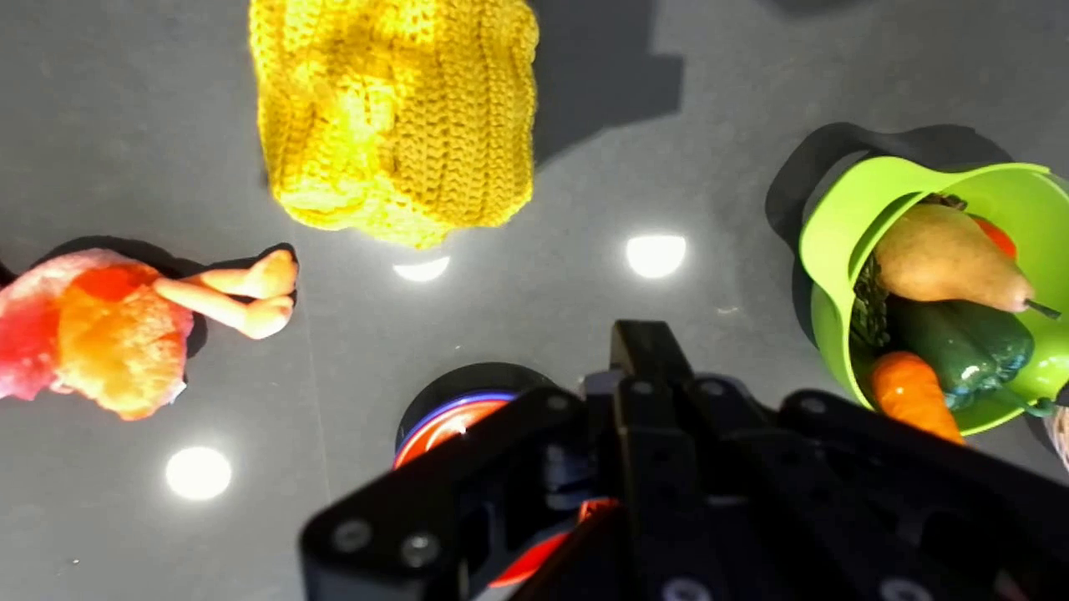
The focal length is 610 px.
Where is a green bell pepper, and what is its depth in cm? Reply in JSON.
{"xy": [969, 342], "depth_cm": 39.6}
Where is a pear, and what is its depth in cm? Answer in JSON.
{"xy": [952, 254], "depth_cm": 38.0}
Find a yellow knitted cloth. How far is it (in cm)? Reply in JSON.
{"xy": [401, 125], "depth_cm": 34.1}
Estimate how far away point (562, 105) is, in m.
0.396
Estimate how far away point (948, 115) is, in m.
0.435
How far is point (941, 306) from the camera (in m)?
0.412
